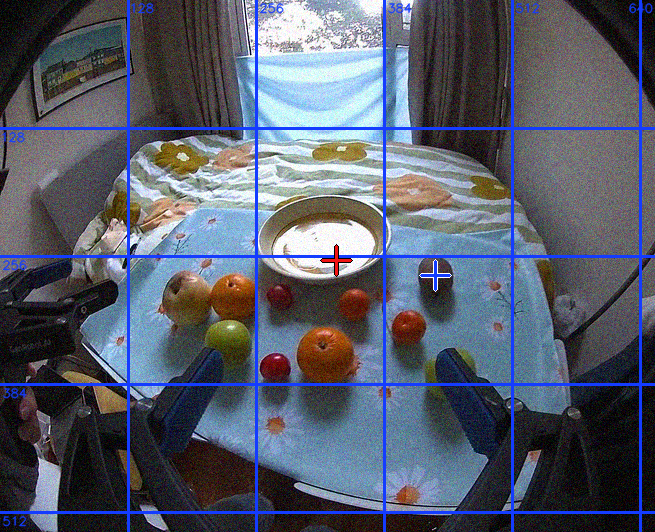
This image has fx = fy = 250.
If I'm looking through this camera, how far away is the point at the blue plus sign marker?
In this image, the depth of the point at the blue plus sign marker is roughly 293 mm.
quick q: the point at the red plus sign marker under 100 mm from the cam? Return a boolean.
false
